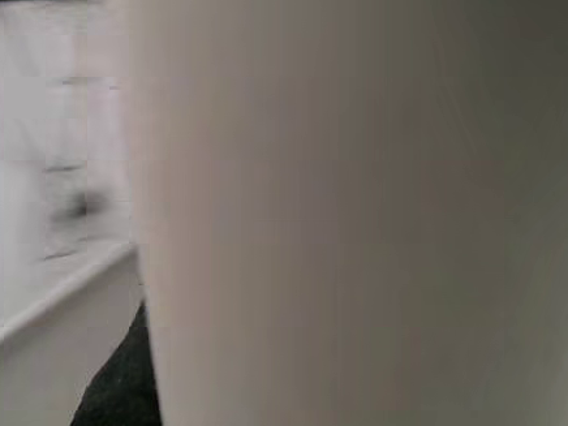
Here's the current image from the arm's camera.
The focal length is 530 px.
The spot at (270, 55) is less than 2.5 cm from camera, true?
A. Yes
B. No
B

